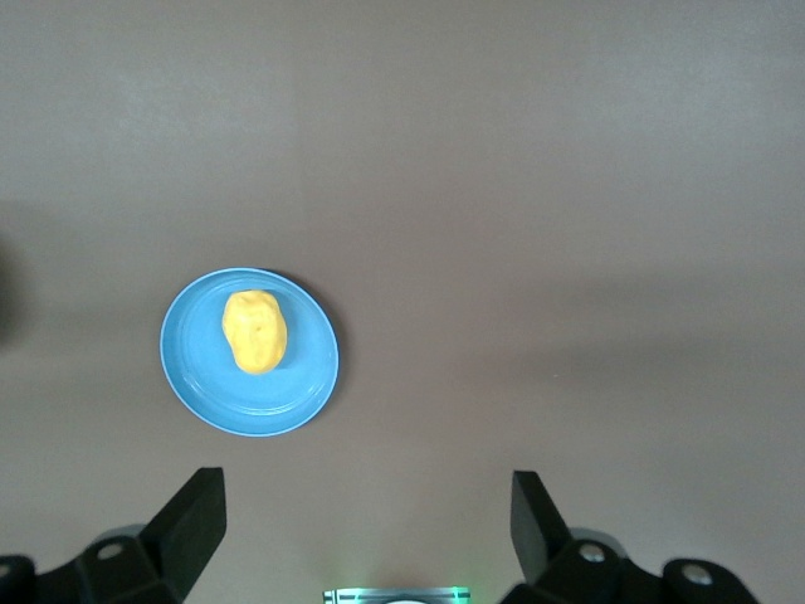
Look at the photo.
Would translating the yellow potato near (255, 330) in the image's +x direction increase its horizontal distance from the gripper? Write 1 for yes and 0 for no. -> 0
Is the blue plate near (269, 403) left or right of the fingertips from this viewpoint? -> left
